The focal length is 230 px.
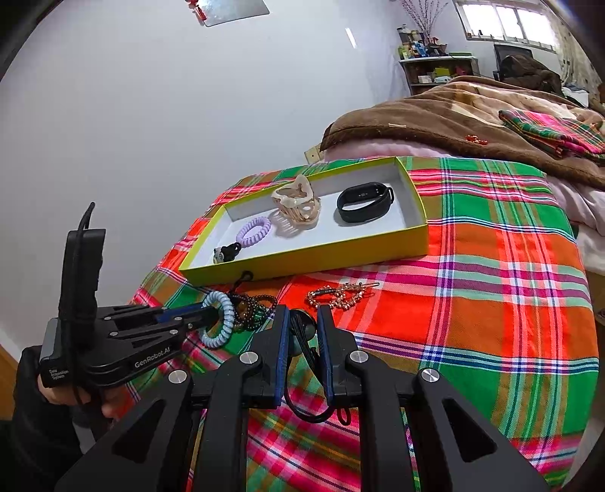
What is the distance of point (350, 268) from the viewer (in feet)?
0.68

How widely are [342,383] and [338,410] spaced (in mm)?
77

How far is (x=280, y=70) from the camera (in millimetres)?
929

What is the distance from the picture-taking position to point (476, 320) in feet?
0.39

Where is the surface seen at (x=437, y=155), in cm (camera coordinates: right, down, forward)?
(26.0, -18.7, 35.7)

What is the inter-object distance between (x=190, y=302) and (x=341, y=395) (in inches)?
9.87

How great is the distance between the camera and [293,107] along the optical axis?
3.479 feet

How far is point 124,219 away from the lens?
73.9 centimetres

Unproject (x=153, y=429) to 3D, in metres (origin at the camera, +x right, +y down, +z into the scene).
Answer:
(-0.044, 0.053, 0.044)

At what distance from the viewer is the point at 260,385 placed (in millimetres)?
67

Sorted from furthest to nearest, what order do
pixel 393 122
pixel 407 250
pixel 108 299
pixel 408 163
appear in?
pixel 108 299
pixel 393 122
pixel 408 163
pixel 407 250

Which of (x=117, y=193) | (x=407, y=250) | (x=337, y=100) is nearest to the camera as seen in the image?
(x=407, y=250)

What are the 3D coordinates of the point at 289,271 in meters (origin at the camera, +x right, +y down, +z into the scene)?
(-0.011, 0.017, 0.223)

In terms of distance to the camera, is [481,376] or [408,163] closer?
[481,376]

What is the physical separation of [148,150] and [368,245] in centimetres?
94.4

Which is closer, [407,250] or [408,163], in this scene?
[407,250]

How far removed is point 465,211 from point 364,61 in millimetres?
1748

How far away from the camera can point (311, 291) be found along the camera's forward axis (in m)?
0.20

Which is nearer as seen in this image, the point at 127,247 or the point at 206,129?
the point at 127,247

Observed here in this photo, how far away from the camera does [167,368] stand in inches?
7.70

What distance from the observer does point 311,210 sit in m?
0.26

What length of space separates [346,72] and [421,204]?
1.54 metres

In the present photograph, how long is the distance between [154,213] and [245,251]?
770 millimetres
